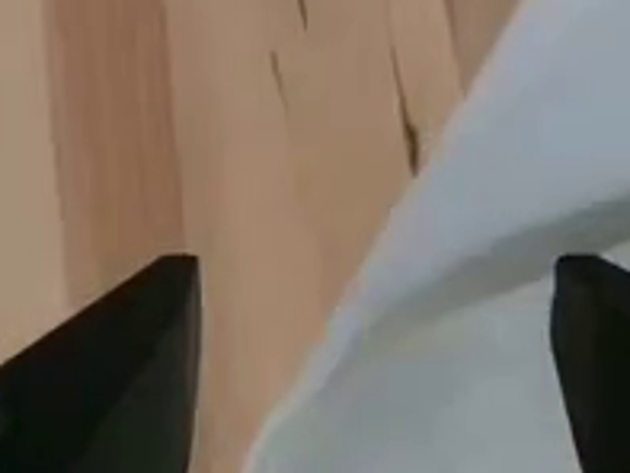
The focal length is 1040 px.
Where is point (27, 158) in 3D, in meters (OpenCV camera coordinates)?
(-0.062, -0.017, 0.222)

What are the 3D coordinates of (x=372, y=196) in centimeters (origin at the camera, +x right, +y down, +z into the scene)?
(1.1, -0.8, 19.5)

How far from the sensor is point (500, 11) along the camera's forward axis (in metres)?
0.191

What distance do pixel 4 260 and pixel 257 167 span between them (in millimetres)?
60

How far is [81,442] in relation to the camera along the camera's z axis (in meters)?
0.067

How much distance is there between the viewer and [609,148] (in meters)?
0.179

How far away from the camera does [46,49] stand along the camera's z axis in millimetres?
224

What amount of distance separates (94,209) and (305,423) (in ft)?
0.206

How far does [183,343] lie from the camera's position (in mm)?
89

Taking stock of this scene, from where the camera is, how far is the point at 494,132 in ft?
0.615

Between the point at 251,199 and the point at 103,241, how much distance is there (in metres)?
0.033

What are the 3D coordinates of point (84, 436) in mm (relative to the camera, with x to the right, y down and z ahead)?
(-15, 13, 68)

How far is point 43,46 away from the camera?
0.224 meters

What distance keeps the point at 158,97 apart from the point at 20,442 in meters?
0.152

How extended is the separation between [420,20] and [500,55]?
1.7cm

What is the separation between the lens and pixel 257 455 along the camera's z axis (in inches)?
7.74

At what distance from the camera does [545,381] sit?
0.181 metres
